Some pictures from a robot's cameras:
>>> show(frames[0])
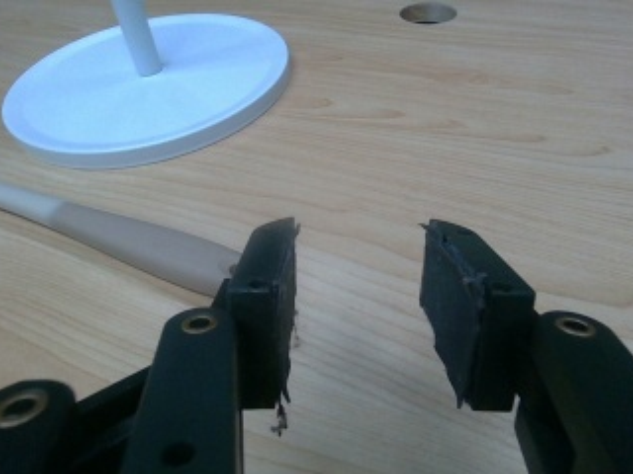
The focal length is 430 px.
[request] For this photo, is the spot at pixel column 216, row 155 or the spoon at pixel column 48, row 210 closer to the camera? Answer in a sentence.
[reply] Of the spot at pixel column 216, row 155 and the spoon at pixel column 48, row 210, the shallower in depth is the spoon at pixel column 48, row 210.
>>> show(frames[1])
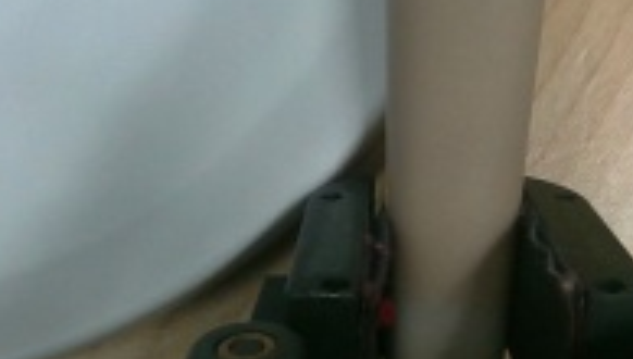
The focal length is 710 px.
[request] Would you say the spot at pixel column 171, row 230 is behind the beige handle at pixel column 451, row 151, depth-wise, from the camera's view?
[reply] yes
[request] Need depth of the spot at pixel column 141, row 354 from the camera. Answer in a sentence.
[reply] The range from the camera to the spot at pixel column 141, row 354 is 11.3 cm.
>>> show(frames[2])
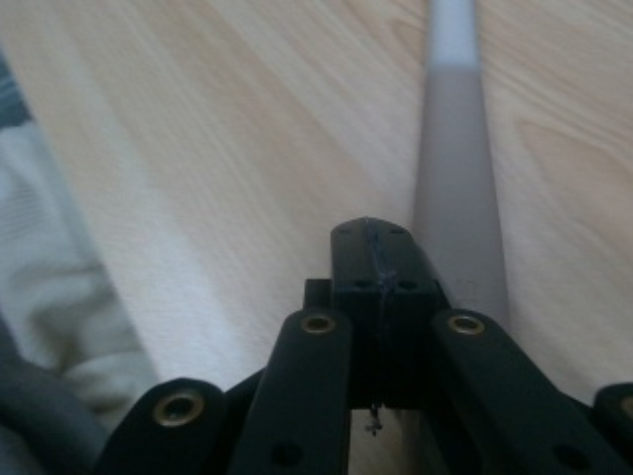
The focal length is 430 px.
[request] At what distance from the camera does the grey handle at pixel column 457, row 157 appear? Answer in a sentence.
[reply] From the lens, the grey handle at pixel column 457, row 157 is about 12.0 cm away.
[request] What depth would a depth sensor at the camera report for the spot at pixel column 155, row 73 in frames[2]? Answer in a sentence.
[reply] The spot at pixel column 155, row 73 in frames[2] has a depth from the camera of 15.5 cm.
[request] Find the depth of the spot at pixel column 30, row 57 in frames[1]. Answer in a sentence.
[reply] The distance between the camera and the spot at pixel column 30, row 57 in frames[1] comes out to 10.8 cm.
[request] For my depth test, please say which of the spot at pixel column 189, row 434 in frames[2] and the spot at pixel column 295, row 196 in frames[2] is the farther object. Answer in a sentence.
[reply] Depth comparison of the spot at pixel column 189, row 434 in frames[2] and the spot at pixel column 295, row 196 in frames[2]: the farther is the spot at pixel column 295, row 196 in frames[2].
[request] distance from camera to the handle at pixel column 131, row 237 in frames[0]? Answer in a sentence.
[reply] The depth of the handle at pixel column 131, row 237 in frames[0] is 20.5 cm.
